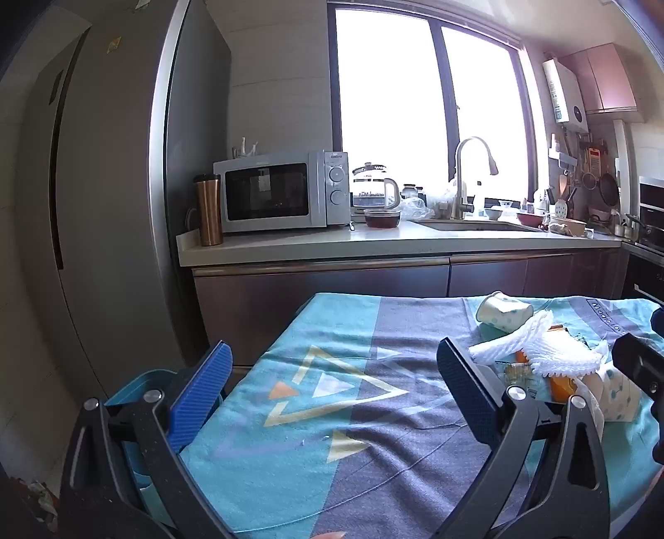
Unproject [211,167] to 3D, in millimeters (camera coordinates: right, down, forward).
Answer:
(-483, -396, 858)

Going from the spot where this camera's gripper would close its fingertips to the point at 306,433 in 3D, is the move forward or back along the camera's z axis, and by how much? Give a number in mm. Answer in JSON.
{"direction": "forward", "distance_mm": 69}

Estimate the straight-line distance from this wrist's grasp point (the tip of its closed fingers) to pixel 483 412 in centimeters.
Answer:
8.4

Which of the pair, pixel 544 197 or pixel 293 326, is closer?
pixel 293 326

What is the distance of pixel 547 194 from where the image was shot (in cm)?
119.5

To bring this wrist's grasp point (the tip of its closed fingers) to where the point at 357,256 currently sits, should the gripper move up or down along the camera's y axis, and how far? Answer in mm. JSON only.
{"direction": "up", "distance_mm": 67}

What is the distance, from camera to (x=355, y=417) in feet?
0.71

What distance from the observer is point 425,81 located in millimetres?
1128

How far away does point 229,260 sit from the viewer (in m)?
0.63

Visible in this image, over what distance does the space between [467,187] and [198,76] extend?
4.382 feet

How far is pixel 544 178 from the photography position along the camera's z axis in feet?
4.04

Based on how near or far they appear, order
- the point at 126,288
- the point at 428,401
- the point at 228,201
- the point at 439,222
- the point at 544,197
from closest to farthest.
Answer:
the point at 428,401
the point at 126,288
the point at 228,201
the point at 439,222
the point at 544,197

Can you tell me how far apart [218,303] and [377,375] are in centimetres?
53.2

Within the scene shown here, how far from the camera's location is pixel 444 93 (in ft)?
3.76

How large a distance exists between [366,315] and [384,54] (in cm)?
149.2

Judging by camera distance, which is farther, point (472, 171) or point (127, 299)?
point (472, 171)

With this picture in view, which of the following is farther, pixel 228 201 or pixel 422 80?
pixel 422 80

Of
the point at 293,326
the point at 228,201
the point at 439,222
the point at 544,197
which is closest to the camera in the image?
the point at 293,326

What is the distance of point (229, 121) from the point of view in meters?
1.00

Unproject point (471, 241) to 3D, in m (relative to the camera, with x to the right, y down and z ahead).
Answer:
(0.397, -0.080, 0.665)

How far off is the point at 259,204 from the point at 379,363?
0.66 metres

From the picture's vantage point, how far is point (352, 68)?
109.3cm

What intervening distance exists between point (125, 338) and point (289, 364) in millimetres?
637

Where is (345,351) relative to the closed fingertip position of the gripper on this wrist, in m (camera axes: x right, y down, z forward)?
(0.015, 0.076, 0.196)

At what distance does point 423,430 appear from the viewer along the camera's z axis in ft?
0.64

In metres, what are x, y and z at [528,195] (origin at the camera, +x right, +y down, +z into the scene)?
(1.359, -0.516, 1.358)

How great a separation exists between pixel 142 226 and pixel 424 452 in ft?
2.25
